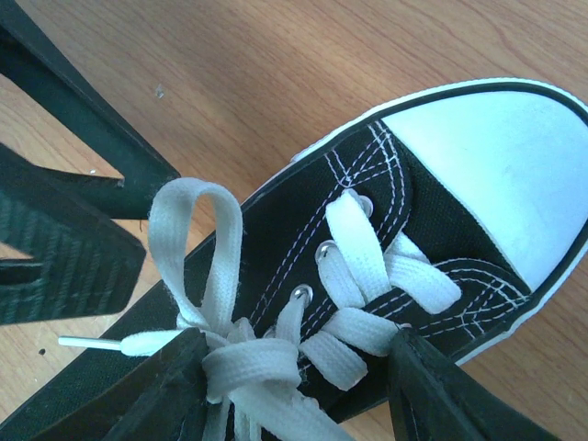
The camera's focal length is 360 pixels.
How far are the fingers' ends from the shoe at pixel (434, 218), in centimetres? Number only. 5.3
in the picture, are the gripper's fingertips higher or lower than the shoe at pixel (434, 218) lower
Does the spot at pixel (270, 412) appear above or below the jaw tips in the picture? below
